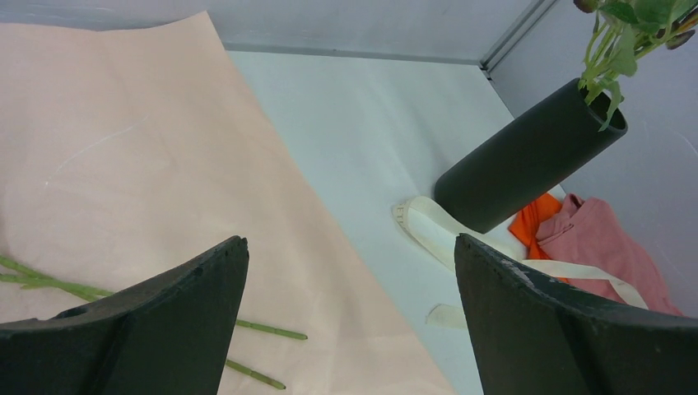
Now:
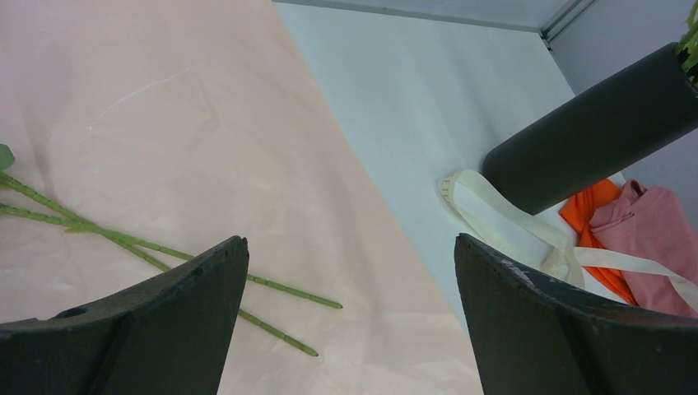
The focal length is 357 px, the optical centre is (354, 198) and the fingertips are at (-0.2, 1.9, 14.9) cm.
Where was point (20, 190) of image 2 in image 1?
out of view
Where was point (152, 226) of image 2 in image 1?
[114, 275]
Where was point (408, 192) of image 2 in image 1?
[365, 221]
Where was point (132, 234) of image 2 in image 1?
[92, 284]
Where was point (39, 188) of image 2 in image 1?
out of view
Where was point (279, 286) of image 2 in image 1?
[244, 323]
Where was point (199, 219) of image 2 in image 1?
[161, 264]
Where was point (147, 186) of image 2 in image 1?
[108, 236]
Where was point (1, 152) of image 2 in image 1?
out of view
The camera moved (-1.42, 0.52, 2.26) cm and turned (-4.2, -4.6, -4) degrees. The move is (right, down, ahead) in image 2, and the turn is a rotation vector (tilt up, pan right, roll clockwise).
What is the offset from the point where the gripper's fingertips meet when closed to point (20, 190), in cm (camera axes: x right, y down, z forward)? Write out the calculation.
Match in image 1: out of view, so can't triangulate
Estimated depth ≈ 25.4 cm
Right of the camera ≈ -24.1 cm
Down from the camera ≈ -0.6 cm
From the fingertips = (right, down, depth) - fingertips = (-24.1, -0.6, 25.4) - (-0.2, 1.9, 14.9) = (-23.9, -2.5, 10.5) cm
Would the fingertips close on that exact spot? no
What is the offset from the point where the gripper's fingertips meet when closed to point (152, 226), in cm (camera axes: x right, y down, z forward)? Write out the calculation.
Match in image 1: (114, 275)
Lens distortion: small
Corrected for the turn = (114, 275) rotated by (4.2, 4.6, 4) degrees = (152, 230)
Shift in y = 230 - 226 = 4 px, too small to triangulate
Estimated depth ≈ 28.2 cm
Right of the camera = (x - centre x) × depth / focal length = (152 - 354) × 28.2 / 357 = -16.0 cm
Down from the camera = (y - centre y) × depth / focal length = (226 - 198) × 28.2 / 357 = 2.2 cm
From the fingertips = (right, down, depth) - fingertips = (-16.0, 2.2, 28.2) - (-0.2, 1.9, 14.9) = (-15.8, 0.3, 13.3) cm
Would the fingertips close on that exact spot? no
